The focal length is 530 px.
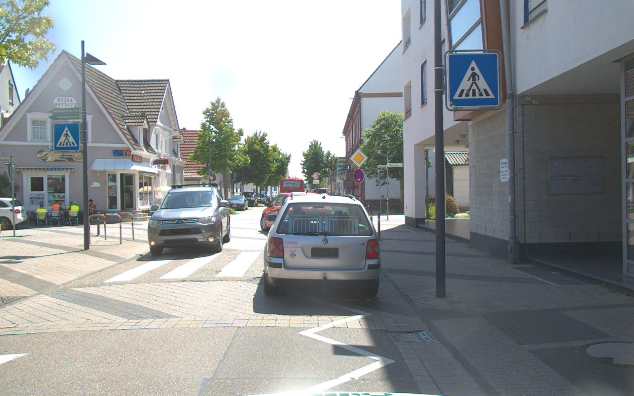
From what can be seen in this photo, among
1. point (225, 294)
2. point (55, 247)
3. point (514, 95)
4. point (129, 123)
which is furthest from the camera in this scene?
point (129, 123)

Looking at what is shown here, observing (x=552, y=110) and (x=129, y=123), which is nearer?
(x=552, y=110)

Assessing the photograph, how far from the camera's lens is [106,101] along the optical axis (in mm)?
32365

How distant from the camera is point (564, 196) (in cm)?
1053

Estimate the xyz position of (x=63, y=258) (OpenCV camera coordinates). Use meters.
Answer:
(-6.37, 1.50, 13.14)

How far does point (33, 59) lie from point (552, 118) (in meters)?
9.73

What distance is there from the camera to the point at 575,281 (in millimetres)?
8171

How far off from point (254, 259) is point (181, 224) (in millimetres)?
2255

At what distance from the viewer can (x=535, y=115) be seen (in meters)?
10.5

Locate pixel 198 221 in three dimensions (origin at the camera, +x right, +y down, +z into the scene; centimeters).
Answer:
(-307, 63, 1321)

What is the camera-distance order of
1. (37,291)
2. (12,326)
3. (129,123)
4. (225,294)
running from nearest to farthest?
(12,326), (225,294), (37,291), (129,123)

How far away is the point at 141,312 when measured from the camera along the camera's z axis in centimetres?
696

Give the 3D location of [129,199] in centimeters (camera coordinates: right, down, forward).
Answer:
(-1178, 27, 3256)

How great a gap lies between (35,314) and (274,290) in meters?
3.23

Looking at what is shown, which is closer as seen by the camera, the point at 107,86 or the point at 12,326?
the point at 12,326

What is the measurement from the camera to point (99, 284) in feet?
31.4

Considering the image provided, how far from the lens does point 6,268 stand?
11642 mm

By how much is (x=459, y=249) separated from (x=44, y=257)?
10.8m

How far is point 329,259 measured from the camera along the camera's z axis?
278 inches

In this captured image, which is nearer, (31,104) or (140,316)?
(140,316)

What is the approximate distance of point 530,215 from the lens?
10384 millimetres

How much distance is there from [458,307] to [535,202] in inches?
165

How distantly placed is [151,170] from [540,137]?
92.5 ft
